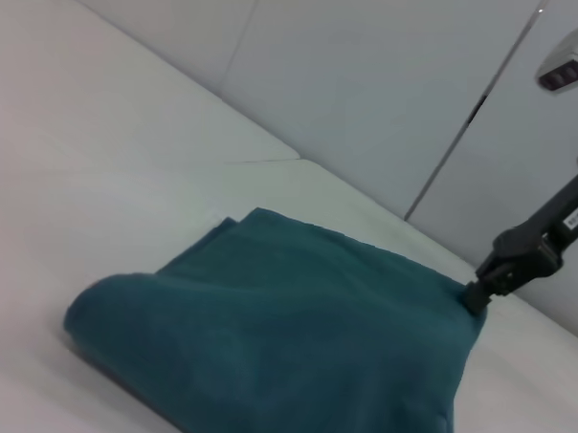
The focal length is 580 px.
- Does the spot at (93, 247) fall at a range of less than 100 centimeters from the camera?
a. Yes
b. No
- a
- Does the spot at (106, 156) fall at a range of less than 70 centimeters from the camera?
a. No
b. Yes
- b
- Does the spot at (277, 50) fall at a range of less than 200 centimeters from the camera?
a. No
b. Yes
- b
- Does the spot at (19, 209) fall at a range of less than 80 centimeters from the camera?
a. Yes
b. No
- a
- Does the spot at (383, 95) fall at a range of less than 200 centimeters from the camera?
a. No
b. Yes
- b
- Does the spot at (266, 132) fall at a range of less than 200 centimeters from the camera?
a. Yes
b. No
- a
